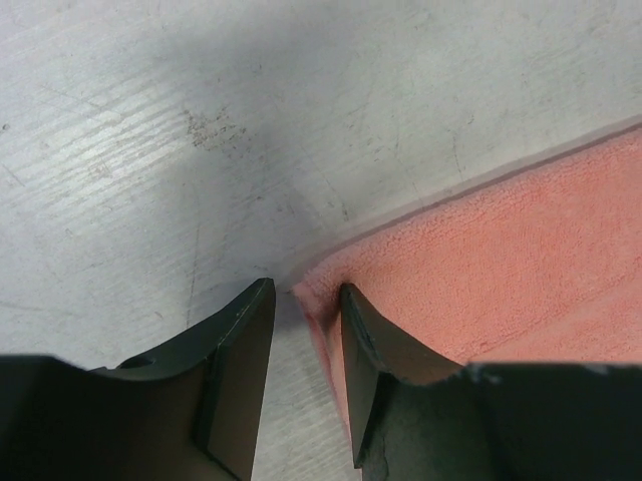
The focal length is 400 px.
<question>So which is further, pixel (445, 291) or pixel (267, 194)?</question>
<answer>Pixel (445, 291).</answer>
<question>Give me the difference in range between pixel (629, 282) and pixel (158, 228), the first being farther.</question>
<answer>6.3 centimetres.</answer>
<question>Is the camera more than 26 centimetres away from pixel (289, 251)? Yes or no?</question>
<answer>No.</answer>
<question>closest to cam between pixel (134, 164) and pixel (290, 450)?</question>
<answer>Pixel (134, 164).</answer>
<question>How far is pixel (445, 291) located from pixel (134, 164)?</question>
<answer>13.3 centimetres.</answer>
